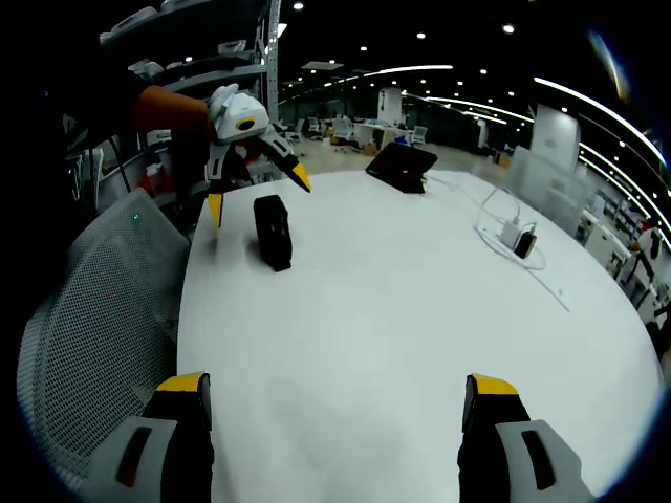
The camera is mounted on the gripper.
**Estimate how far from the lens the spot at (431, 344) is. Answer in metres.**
0.217

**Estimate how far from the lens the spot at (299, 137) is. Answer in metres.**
4.058

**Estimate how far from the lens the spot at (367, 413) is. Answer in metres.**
0.162

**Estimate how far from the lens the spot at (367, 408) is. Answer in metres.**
0.166

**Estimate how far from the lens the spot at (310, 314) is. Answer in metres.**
0.246

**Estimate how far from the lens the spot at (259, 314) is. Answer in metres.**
0.242

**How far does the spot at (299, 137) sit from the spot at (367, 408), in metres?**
4.886

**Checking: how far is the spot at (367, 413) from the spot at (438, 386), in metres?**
0.075

